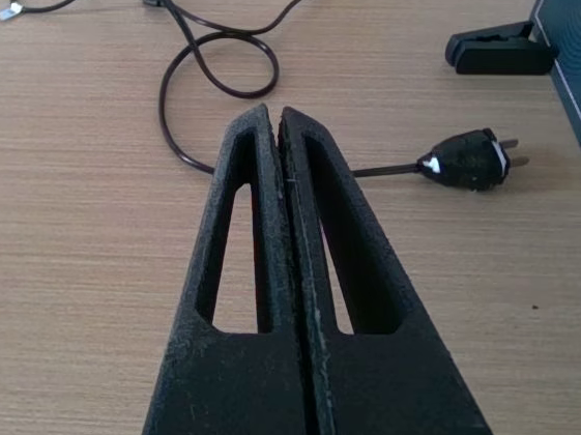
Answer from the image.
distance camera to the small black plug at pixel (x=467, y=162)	33.2 cm
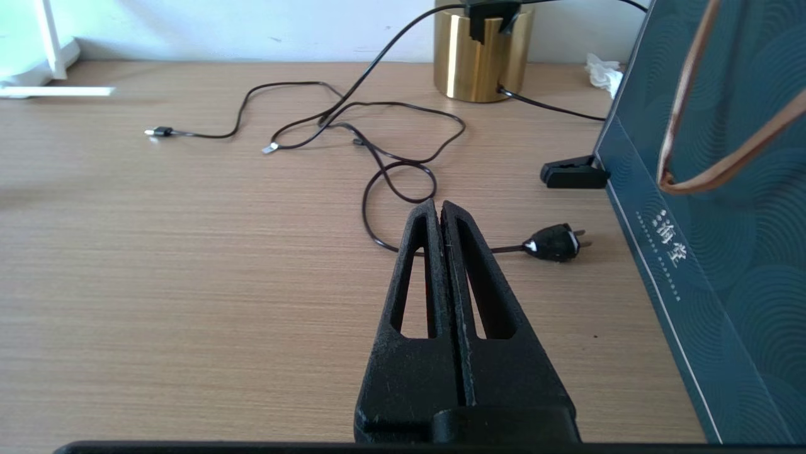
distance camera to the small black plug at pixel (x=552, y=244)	32.4 cm
